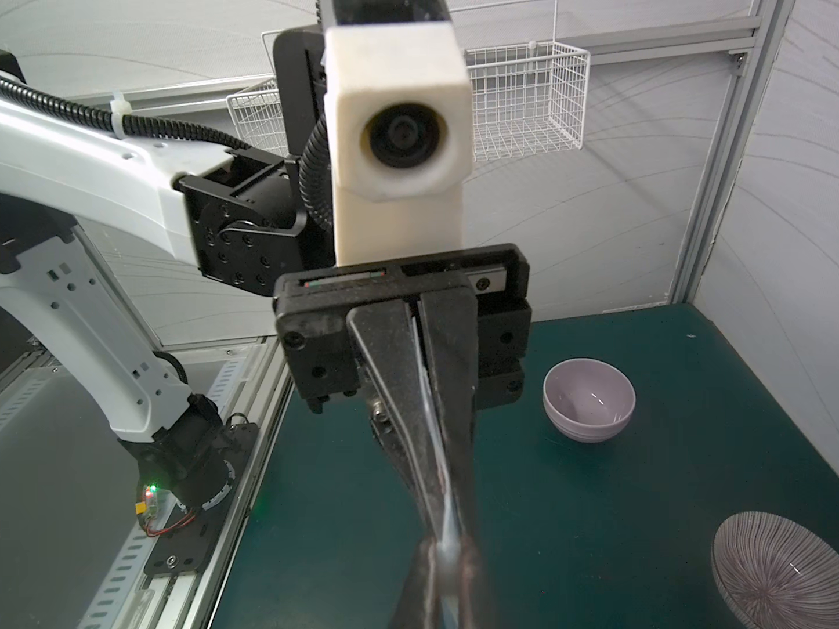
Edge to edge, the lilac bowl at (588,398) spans 12.2 centimeters.
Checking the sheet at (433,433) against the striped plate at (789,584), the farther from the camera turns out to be the striped plate.
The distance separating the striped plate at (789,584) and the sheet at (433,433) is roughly 47.6 centimeters.
